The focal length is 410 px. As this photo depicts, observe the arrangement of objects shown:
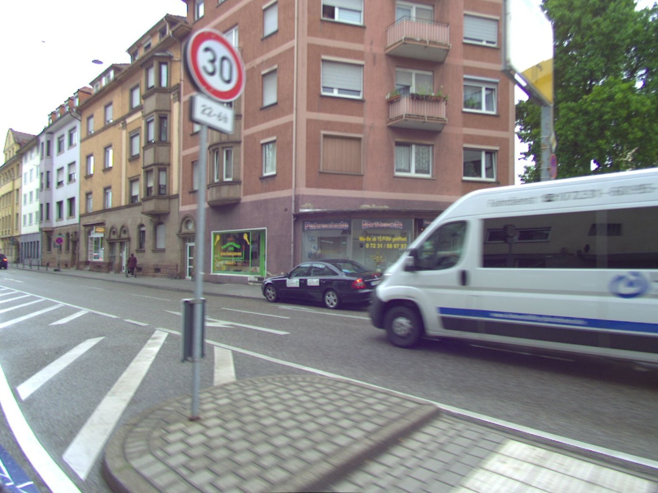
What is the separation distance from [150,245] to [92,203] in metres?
11.7

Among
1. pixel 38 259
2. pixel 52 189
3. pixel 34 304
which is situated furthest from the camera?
pixel 38 259

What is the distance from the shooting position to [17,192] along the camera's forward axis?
2106 inches

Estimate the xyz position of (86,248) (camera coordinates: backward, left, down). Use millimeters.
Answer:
(-35260, 21280, 199)

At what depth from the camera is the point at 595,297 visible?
480cm

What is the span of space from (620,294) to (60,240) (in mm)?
39623

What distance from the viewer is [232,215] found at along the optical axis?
809 inches

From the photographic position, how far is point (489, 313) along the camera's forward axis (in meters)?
5.57

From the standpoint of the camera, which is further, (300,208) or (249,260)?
(249,260)

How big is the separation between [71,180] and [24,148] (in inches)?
876

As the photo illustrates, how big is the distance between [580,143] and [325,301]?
63.7 feet

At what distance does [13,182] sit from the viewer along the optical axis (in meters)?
54.8

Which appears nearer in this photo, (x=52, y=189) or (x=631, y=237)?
(x=631, y=237)

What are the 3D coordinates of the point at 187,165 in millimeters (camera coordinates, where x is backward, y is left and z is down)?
(-23684, 8274, -4596)

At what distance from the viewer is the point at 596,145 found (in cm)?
1973

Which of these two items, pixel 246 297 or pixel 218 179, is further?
pixel 218 179

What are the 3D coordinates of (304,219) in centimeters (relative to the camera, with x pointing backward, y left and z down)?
(-1701, 103, -110)

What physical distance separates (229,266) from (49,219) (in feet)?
110

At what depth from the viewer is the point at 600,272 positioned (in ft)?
15.8

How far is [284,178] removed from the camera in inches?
710

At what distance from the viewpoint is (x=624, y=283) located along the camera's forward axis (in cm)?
464

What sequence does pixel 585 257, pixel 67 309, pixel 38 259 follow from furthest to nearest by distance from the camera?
pixel 38 259, pixel 67 309, pixel 585 257

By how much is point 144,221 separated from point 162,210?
330 centimetres
